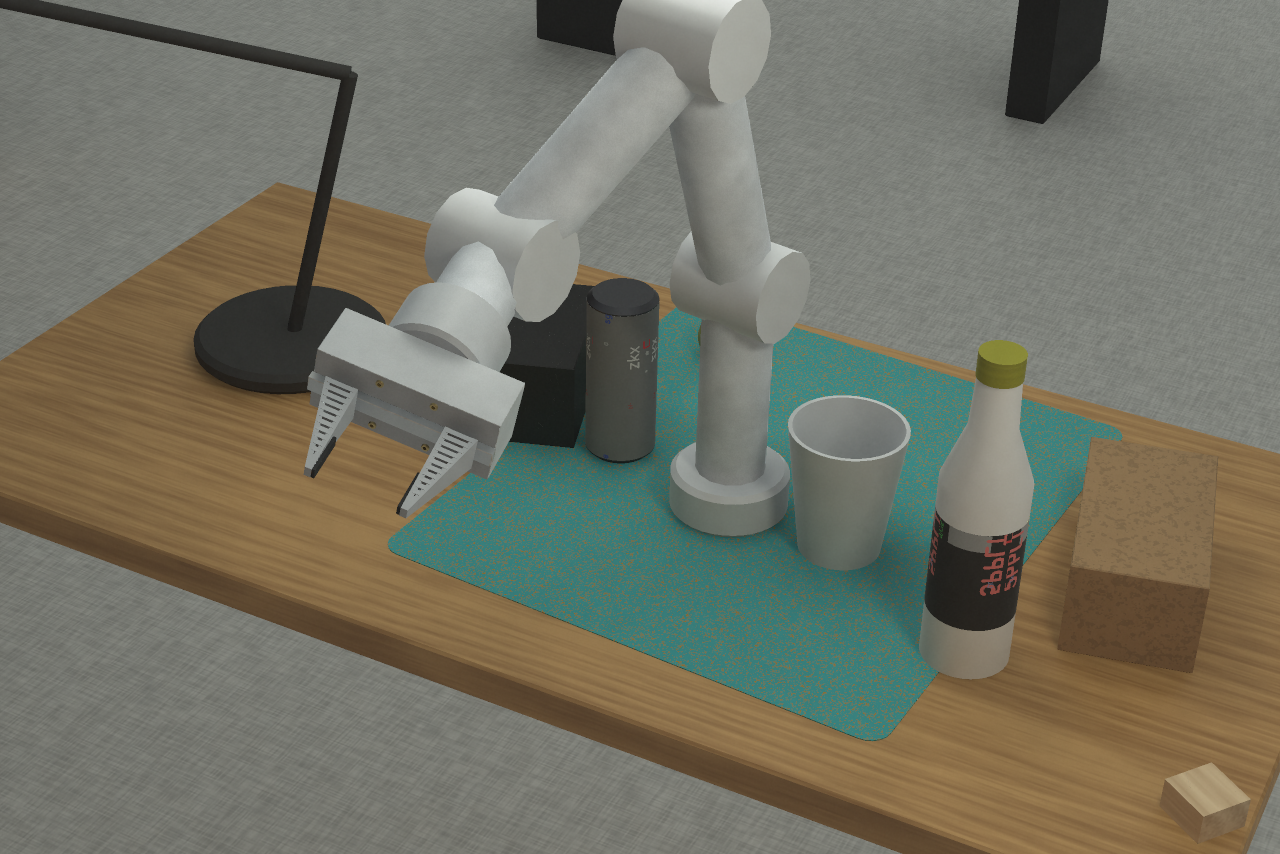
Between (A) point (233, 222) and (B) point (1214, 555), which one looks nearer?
(B) point (1214, 555)

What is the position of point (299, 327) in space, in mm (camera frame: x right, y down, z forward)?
(-275, -80, 1729)

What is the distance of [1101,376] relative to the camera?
3.455 meters

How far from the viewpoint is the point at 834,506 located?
1.464 metres

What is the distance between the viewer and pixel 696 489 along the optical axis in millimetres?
1520

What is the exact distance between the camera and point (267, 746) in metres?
2.657

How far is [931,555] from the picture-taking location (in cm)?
138.1

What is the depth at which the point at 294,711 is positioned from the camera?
8.904ft

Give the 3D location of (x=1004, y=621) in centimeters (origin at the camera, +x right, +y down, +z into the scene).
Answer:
(23.6, 12.6, 138.5)

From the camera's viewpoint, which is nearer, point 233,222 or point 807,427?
point 807,427

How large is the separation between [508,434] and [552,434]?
36.2 cm

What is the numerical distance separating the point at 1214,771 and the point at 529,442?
0.578m

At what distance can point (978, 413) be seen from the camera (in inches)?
51.81

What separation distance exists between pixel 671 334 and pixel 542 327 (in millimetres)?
169

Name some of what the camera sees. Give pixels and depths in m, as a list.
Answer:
- block (1204, 802): 1.276 m
- box (1141, 555): 1.404 m

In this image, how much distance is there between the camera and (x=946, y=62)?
4.536 meters

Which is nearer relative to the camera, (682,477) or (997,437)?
(997,437)

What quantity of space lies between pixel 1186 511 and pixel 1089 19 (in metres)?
3.110
